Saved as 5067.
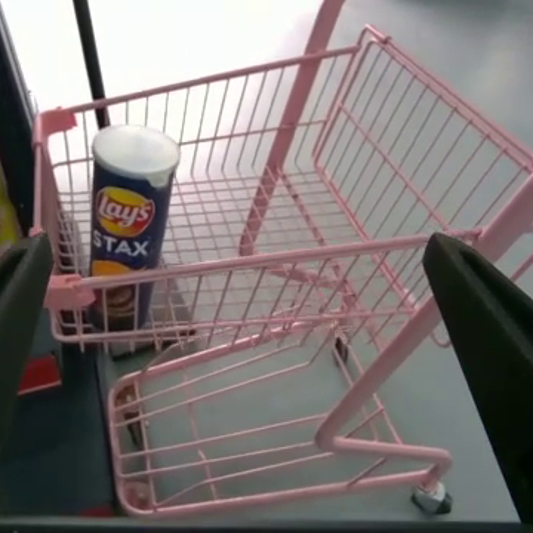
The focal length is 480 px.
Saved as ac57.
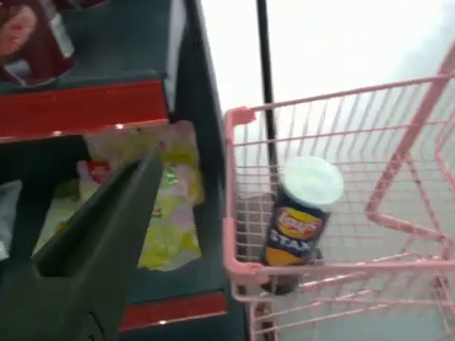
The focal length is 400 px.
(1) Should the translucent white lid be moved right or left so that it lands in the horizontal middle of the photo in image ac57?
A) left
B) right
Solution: A) left
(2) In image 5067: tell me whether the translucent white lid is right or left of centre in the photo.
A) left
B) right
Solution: A) left
